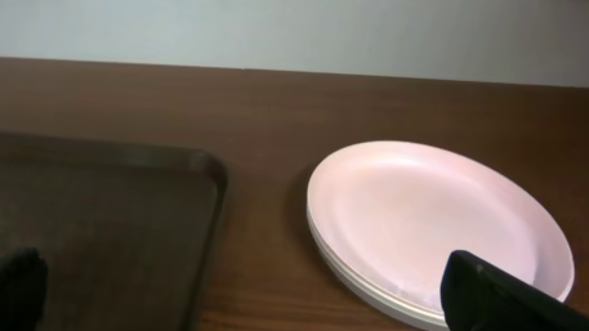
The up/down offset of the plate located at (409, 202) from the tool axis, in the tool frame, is 0.146m down.
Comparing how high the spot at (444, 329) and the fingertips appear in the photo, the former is lower.
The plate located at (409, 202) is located 0.304m from the end effector's fingertips.
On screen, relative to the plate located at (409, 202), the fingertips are lower.
